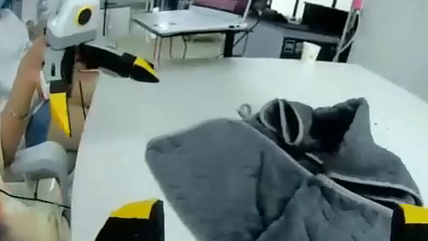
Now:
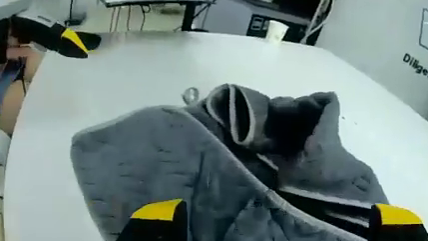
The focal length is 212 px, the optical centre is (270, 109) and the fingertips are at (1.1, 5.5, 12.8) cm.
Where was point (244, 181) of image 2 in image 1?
[297, 171]
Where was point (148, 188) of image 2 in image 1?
[220, 178]
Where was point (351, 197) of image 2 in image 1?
[384, 180]
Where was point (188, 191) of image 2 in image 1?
[252, 179]
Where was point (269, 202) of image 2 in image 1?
[319, 182]
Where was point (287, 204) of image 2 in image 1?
[333, 183]
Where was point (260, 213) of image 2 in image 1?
[312, 191]
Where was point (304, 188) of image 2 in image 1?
[345, 174]
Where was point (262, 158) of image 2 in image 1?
[310, 155]
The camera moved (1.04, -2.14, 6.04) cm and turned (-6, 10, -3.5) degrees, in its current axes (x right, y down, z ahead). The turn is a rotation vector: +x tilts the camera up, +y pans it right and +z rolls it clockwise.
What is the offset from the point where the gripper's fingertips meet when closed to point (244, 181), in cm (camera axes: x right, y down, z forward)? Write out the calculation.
In image 1: (297, 171)
Lens distortion: small
Corrected for the turn = (297, 171) rotated by (6, -10, 3.5) degrees = (257, 148)
Shift in y = 148 - 181 = -33 px
Pixels from centre = 148 - 109 = 39 px
Depth = (focal length × move down - pixels from centre × move ahead) / shift = (212 × (-2.14) - 39 × 6.04) / (-33) = (-453.68 - 235.56) / (-33) = -689.24 / (-33) = 20.9 cm
Right of the camera ≈ -2.7 cm
Down from the camera ≈ 7.5 cm
From the fingertips = (right, down, depth) - fingertips = (-2.7, 7.5, 20.9) - (1.1, 5.5, 12.8) = (-3.8, 2.0, 8.1) cm
Between the fingers? no
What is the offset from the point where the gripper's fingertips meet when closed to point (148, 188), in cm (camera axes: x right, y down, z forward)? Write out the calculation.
In image 1: (220, 178)
Lens distortion: too large to triangulate
Estimated depth ≈ 15.5 cm
Right of the camera ≈ -10.8 cm
Down from the camera ≈ 7.0 cm
From the fingertips = (right, down, depth) - fingertips = (-10.8, 7.0, 15.5) - (1.1, 5.5, 12.8) = (-11.9, 1.5, 2.7) cm
Between the fingers? no
